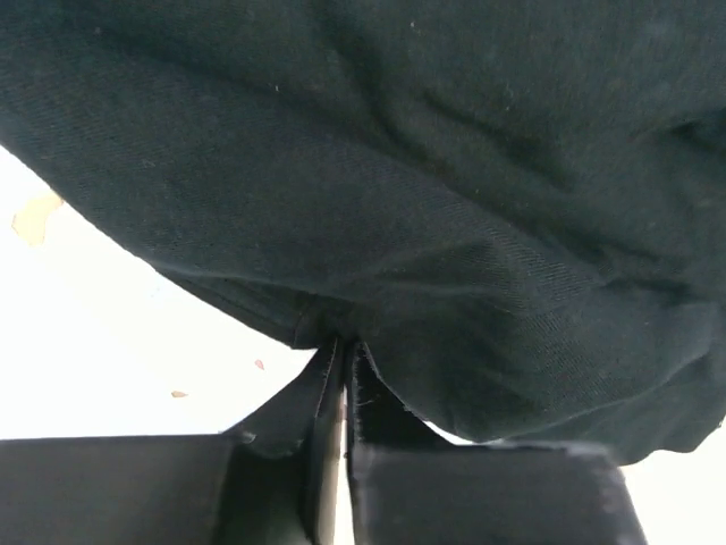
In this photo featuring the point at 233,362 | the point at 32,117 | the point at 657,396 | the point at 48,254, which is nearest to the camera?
the point at 32,117

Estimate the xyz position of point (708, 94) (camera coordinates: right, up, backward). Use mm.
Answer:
(77, 41, -100)

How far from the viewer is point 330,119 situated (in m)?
0.108

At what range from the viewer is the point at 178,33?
3.75 inches

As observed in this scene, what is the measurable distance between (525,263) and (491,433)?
59 millimetres

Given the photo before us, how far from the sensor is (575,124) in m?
0.106

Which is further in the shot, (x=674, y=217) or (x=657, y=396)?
(x=657, y=396)

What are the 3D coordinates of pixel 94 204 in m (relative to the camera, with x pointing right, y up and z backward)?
(-0.063, 0.016, -0.100)

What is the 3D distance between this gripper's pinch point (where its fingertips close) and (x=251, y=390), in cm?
3.8

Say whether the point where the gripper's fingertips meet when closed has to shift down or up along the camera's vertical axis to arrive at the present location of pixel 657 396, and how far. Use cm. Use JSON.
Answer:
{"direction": "down", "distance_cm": 2.2}

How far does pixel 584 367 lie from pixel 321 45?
115 mm

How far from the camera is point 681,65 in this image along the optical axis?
0.310 feet

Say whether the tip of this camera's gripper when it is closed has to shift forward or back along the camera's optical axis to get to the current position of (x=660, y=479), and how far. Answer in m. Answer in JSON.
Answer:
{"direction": "forward", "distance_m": 0.062}

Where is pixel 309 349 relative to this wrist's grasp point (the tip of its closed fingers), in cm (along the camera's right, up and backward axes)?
(-1.1, 0.1, 0.9)

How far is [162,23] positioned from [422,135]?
63 mm

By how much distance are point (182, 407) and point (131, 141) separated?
0.315 feet

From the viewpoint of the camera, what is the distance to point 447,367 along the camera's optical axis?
5.65 inches

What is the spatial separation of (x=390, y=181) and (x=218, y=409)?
0.103 meters

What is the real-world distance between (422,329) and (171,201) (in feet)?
0.264

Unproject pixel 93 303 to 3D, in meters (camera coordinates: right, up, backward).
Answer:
(-0.084, -0.008, -0.133)

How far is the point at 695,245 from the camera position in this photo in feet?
0.473

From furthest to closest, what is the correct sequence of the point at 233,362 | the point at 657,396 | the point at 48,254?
the point at 657,396 > the point at 233,362 > the point at 48,254

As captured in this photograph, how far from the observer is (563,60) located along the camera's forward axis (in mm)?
93

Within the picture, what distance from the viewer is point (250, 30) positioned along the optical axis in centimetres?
9.6

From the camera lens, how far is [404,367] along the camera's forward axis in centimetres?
14.4

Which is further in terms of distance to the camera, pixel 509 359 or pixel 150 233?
pixel 509 359

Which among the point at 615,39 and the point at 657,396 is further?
the point at 657,396
